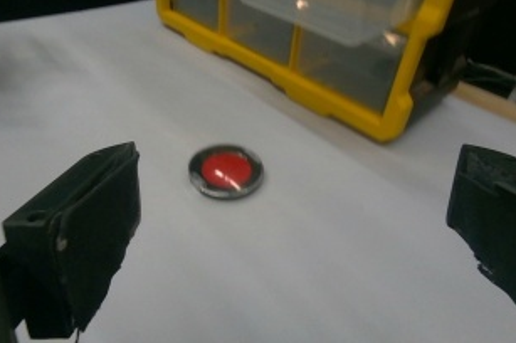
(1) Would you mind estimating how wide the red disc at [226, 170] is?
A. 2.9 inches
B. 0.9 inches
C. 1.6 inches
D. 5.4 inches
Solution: C
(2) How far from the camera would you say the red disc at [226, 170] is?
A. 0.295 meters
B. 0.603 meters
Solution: A
